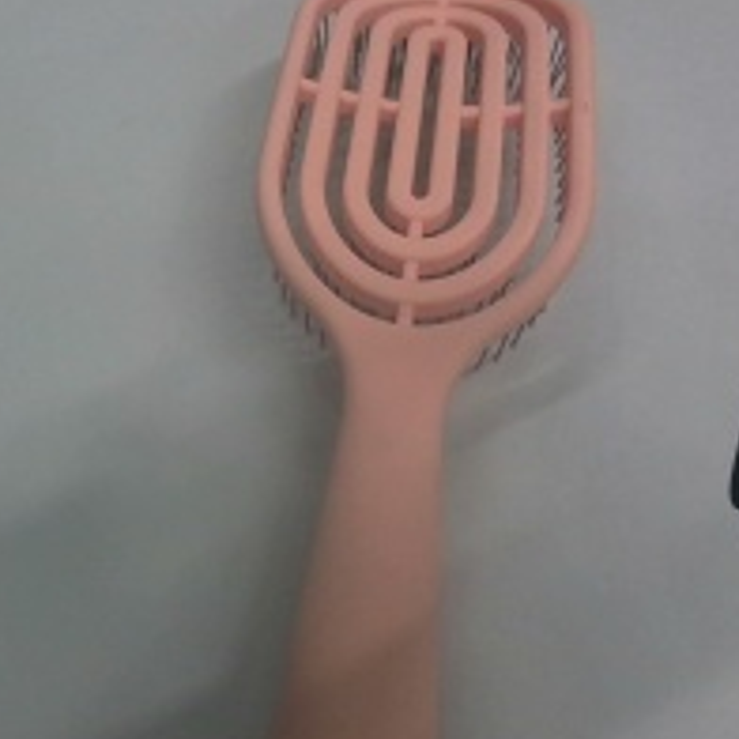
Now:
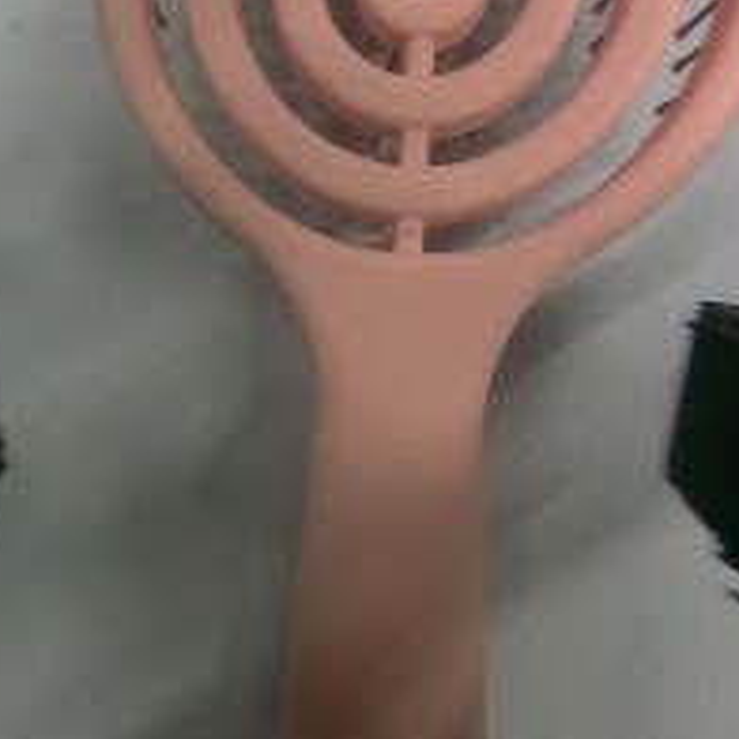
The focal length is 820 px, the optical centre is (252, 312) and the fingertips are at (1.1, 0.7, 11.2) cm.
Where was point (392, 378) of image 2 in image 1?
[390, 390]
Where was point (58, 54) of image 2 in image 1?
[206, 248]
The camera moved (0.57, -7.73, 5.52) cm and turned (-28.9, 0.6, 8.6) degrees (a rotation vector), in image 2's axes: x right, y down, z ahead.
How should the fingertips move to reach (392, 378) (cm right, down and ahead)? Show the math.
Same point in image 1: (390, 390)
Lens distortion: small
With the camera's turn undone = (390, 390) rotated by (28.9, -0.6, -8.6) degrees = (371, -66)
Parallax in y = -66 - 378 = -444 px
Pixels from centre = -66 - 312 = -378 px
Depth = (focal length * move down - pixels from centre * move ahead) / parallax = (820 * (-7.73) - (-378) * 5.52) / (-444) = (-6338.6 - (-2086.56)) / (-444) = -4252.04 / (-444) = 9.6 cm
Right of the camera = (x - centre x) * depth / focal length = (392 - 252) * 9.6 / 820 = 1.6 cm
Down from the camera = (y - centre y) * depth / focal length = (378 - 312) * 9.6 / 820 = 0.8 cm
From the fingertips = (right, down, depth) - fingertips = (1.6, 0.8, 9.6) - (1.1, 0.7, 11.2) = (0.5, 0.1, -1.6) cm
Would closing now pinch that exact spot? yes
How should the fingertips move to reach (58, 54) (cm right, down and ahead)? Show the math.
Same point in image 1: (206, 248)
Lens distortion: small
With the camera's turn undone = (206, 248) rotated by (28.9, -0.6, -8.6) degrees = (141, -215)
Parallax in y = -215 - 54 = -269 px
Pixels from centre = -215 - 312 = -527 px
Depth = (focal length * move down - pixels from centre * move ahead) / parallax = (820 * (-7.73) - (-527) * 5.52) / (-269) = (-6338.6 - (-2909.04)) / (-269) = -3429.56 / (-269) = 12.7 cm
Right of the camera = (x - centre x) * depth / focal length = (58 - 252) * 12.7 / 820 = -3.0 cm
Down from the camera = (y - centre y) * depth / focal length = (54 - 312) * 12.7 / 820 = -4.0 cm
From the fingertips = (right, down, depth) - fingertips = (-3.0, -4.0, 12.7) - (1.1, 0.7, 11.2) = (-4.1, -4.7, 1.5) cm
Would closing now pinch that exact spot? no
